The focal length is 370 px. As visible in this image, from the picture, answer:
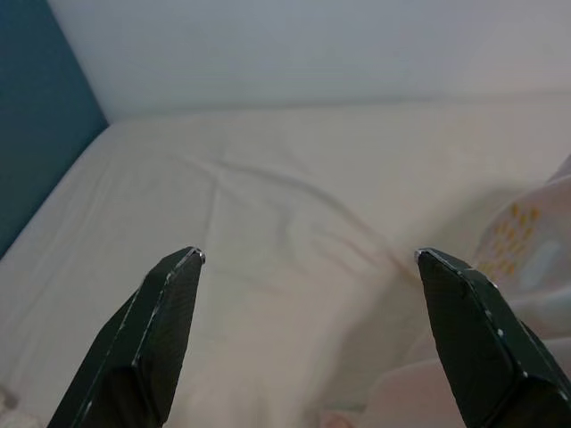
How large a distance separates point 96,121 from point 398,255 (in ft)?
2.557

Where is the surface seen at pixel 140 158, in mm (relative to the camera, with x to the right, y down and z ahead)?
(-319, -119, 783)

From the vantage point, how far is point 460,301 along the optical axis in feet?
0.278

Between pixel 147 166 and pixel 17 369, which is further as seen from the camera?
pixel 147 166

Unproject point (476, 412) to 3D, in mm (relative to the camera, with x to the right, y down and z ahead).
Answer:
(39, 42, 76)

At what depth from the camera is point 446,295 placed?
9.2cm

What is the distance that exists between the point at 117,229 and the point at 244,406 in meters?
0.382

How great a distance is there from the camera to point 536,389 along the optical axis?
0.210 feet

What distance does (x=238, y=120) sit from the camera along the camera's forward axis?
0.829 metres

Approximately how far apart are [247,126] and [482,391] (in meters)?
0.788

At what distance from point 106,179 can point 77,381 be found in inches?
30.16

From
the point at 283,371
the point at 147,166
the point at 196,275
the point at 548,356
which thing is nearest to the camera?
the point at 548,356

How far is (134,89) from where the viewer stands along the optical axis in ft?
2.788

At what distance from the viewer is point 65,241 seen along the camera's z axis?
61.5 centimetres

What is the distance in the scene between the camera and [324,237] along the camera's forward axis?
0.554m

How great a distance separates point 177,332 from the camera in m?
0.086

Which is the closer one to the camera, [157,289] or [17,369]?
[157,289]

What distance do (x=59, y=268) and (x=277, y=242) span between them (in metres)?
0.346

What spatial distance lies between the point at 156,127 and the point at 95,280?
42.2 centimetres

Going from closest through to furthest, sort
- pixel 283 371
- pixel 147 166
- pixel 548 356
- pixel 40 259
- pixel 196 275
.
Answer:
pixel 548 356 < pixel 196 275 < pixel 283 371 < pixel 40 259 < pixel 147 166

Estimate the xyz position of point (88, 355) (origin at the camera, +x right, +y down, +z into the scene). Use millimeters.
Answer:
(-37, 27, 68)

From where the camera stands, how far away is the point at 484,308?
7.6 centimetres

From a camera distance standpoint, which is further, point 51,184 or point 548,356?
point 51,184
